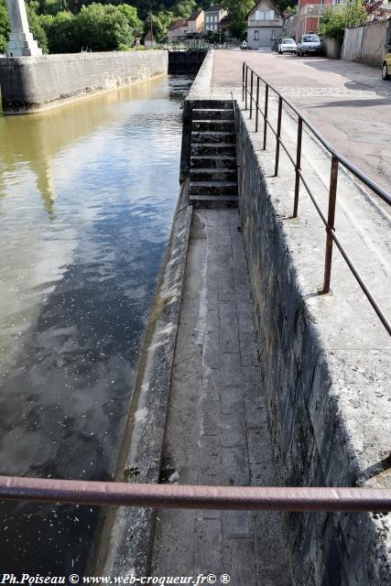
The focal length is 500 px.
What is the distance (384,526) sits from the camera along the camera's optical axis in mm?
1582

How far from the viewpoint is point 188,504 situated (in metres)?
1.08

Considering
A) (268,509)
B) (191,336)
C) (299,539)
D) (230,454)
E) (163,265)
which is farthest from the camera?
(163,265)

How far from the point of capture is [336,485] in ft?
6.57

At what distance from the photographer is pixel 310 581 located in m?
2.36

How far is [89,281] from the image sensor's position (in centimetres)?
884

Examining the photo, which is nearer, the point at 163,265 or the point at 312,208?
the point at 312,208

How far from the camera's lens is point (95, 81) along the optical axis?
38.5 metres

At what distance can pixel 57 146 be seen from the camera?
1995 centimetres

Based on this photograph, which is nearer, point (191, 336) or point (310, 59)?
point (191, 336)

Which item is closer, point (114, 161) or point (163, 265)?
point (163, 265)

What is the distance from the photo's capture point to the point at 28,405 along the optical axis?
5.80 meters

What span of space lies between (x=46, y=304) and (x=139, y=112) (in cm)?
2278

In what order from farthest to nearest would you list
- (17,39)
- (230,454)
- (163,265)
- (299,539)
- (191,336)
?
(17,39) > (163,265) > (191,336) > (230,454) > (299,539)

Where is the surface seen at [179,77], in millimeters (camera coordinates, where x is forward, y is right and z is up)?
(57781, -1896, 24806)

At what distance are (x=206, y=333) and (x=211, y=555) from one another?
271cm

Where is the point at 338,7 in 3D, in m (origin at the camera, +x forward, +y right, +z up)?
(51.31, 14.59, 29.14)

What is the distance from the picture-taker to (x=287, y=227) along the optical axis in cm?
394

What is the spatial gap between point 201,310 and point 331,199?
3462mm

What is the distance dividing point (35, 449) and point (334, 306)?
3.72 metres

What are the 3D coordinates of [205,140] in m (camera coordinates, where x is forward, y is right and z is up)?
(10.34, 0.21, 3.14)

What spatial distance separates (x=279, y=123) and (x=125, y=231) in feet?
19.6

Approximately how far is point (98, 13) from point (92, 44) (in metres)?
3.31
